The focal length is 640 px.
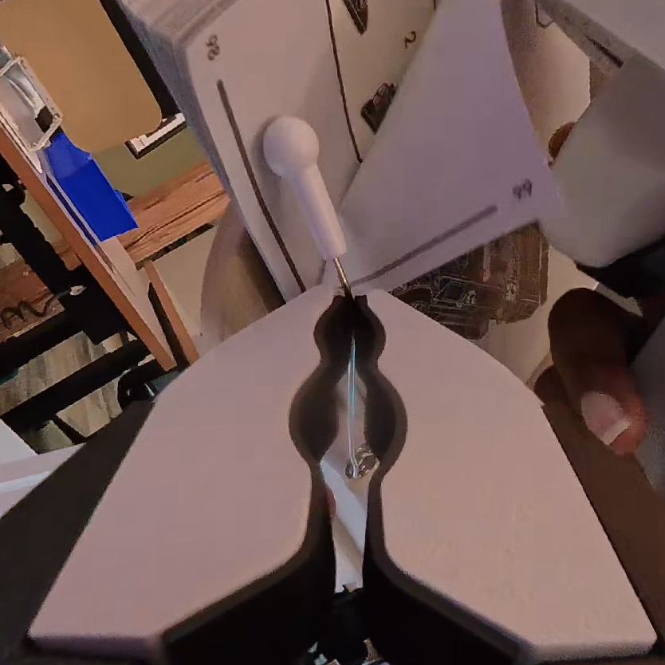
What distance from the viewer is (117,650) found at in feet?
0.205

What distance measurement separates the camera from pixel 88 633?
0.064 metres

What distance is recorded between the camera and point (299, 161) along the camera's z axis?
0.119m

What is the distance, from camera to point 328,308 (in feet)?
0.387

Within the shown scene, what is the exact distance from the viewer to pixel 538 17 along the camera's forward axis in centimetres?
16.3

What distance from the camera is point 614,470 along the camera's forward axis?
8.2 centimetres

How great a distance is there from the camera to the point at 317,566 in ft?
0.241

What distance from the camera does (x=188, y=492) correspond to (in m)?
0.079

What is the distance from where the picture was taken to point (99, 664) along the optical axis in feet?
0.201
